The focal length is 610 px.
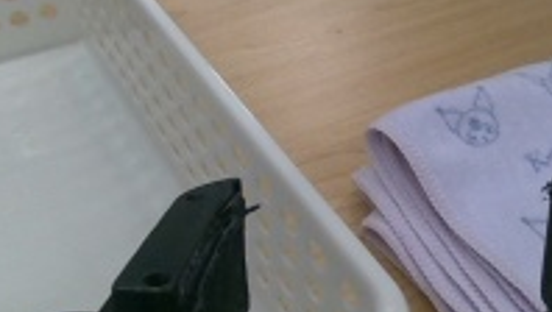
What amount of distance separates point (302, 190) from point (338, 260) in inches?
0.89

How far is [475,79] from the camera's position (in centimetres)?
33.0

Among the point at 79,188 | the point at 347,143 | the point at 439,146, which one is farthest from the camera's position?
the point at 347,143

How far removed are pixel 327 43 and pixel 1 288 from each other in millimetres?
213

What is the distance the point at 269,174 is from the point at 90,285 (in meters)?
0.102

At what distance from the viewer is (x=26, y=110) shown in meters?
0.310

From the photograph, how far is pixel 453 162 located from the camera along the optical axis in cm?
23.8

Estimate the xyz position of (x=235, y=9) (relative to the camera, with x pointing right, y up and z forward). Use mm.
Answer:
(-24, 89, 378)

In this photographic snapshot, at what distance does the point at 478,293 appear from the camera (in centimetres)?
21.2

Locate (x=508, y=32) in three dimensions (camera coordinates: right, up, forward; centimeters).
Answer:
(14.3, 7.6, 36.3)

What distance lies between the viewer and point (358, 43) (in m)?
0.355

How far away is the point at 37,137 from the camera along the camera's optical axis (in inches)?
11.67

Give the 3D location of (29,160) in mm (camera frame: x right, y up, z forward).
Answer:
(-112, -2, 287)

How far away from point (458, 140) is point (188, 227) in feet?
0.606

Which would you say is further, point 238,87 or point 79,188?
point 238,87

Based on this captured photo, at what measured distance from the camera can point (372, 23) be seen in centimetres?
36.9

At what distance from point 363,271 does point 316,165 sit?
5.48 inches

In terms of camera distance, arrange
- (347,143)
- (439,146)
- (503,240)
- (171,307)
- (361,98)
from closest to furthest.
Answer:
(171,307), (503,240), (439,146), (347,143), (361,98)

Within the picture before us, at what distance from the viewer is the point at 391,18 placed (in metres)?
0.372

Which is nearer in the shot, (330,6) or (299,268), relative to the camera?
(299,268)

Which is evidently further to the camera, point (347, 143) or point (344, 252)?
point (347, 143)

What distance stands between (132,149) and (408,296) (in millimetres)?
145

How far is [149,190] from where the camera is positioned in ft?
0.892
